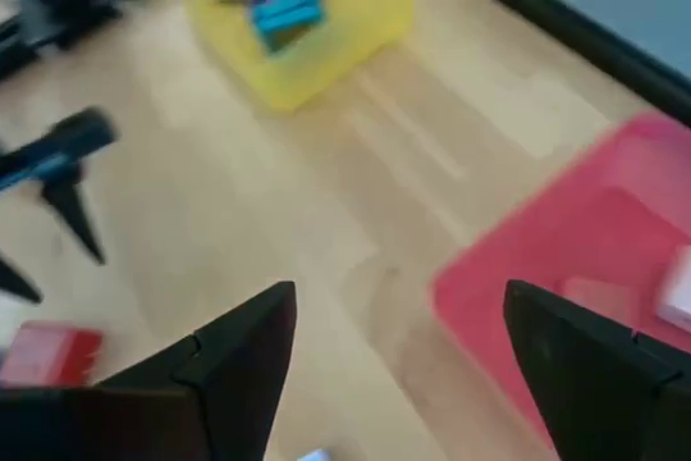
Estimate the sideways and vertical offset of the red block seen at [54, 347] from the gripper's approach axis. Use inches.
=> 9.8 in left, 5.4 in down
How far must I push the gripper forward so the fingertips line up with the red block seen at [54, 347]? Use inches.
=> 6.5 in
